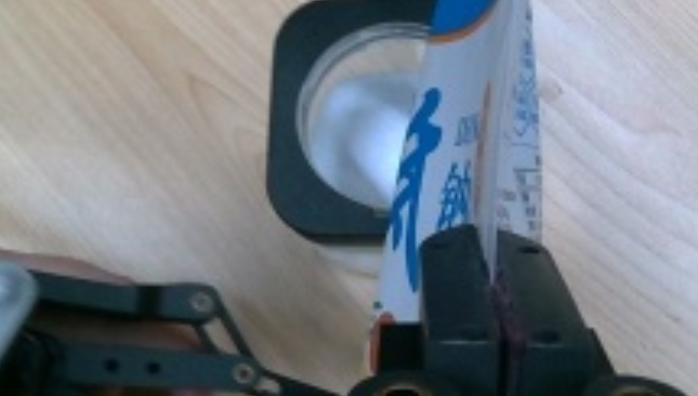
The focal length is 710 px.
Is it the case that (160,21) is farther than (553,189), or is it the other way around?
(160,21)

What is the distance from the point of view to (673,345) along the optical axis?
0.256 meters

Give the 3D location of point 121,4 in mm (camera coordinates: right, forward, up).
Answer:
(-97, 324, 82)

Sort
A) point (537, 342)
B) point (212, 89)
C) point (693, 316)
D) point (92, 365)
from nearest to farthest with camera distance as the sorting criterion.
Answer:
1. point (537, 342)
2. point (92, 365)
3. point (693, 316)
4. point (212, 89)

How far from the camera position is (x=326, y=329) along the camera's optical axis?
0.276 m

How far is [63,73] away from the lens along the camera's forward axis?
1.050 feet

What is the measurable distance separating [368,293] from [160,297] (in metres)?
0.107

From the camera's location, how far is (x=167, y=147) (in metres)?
0.305

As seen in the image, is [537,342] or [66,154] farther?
[66,154]

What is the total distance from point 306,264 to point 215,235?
3.9 centimetres

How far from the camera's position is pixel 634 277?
26.4cm

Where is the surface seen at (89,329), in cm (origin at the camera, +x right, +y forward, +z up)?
(-6.6, 18.7, -3.4)

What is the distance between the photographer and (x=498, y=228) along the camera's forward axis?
119 millimetres

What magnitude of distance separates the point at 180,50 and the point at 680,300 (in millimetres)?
230

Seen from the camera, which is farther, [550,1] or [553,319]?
[550,1]

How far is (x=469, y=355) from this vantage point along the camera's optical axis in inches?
3.05

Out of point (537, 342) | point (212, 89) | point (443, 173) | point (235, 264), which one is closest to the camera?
point (537, 342)

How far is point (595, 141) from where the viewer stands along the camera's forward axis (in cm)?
27.9

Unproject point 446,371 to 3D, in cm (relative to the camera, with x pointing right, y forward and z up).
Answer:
(1.1, 7.8, -2.0)

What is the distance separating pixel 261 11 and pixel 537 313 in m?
0.256

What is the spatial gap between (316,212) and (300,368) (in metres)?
0.095

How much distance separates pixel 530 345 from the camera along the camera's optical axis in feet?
0.248

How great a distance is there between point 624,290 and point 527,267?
18.9 cm
